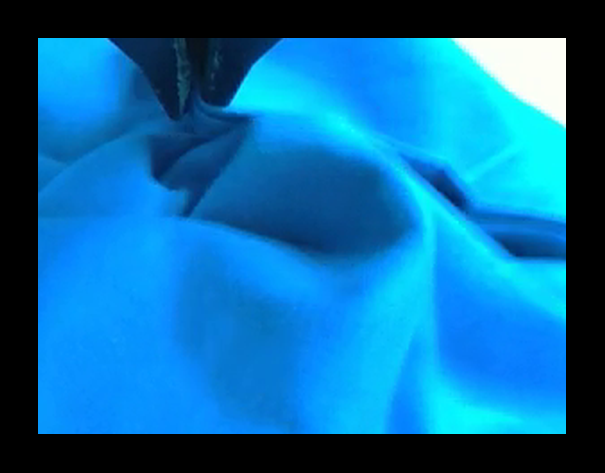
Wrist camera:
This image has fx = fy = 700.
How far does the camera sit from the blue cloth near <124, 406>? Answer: Looks like 109 millimetres.
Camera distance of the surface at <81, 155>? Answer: Its depth is about 139 millimetres.
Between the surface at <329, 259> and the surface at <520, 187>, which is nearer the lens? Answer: Closer: the surface at <329, 259>
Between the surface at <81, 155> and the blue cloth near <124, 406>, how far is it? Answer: Around 56 millimetres, point to point.
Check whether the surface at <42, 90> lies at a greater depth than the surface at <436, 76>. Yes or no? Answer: no
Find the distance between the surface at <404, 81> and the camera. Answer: The depth is 183 millimetres.
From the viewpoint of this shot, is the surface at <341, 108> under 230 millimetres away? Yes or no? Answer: yes
